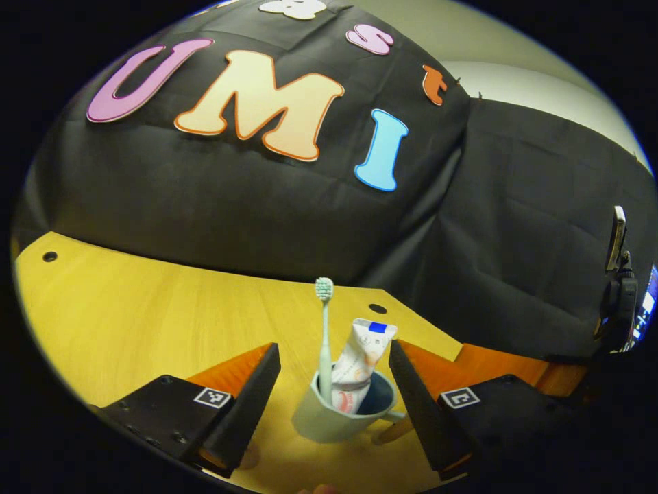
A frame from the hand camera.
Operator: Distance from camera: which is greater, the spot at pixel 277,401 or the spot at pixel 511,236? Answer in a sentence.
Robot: Comparing how far the spot at pixel 277,401 and the spot at pixel 511,236 are from the camera, the farther is the spot at pixel 511,236.
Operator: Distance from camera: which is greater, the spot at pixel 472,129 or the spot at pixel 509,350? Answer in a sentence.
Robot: Comparing how far the spot at pixel 472,129 and the spot at pixel 509,350 are from the camera, the farther is the spot at pixel 472,129.
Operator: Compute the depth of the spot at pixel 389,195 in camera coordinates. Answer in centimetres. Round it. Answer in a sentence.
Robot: Looking through the camera, the spot at pixel 389,195 is about 66 centimetres away.
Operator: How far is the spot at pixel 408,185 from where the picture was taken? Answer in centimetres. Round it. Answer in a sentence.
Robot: The spot at pixel 408,185 has a depth from the camera of 68 centimetres.
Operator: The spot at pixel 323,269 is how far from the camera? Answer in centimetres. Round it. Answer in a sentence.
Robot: From the viewpoint of this photo, the spot at pixel 323,269 is 63 centimetres away.
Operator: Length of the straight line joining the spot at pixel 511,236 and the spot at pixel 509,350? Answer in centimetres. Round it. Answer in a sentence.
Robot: The straight-line distance between the spot at pixel 511,236 and the spot at pixel 509,350 is 42 centimetres.
